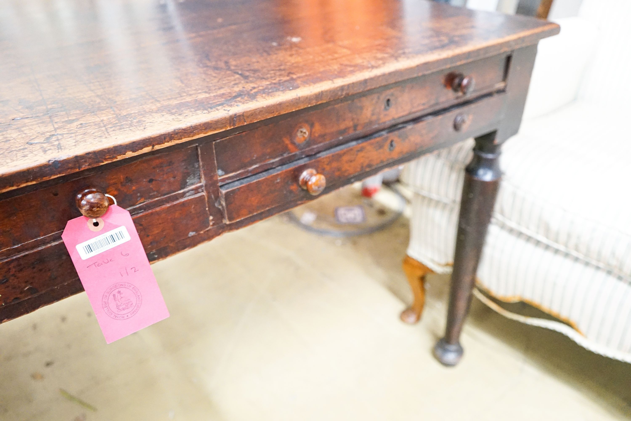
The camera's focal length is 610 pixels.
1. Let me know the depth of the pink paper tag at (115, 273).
That's 0.605 meters.
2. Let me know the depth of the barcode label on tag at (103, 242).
That's 0.591 meters.
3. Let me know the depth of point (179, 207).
That's 0.635 meters.
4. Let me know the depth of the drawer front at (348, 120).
That's 0.714 meters.
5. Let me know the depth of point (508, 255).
That's 1.017 meters.
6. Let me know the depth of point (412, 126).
That's 0.778 meters.
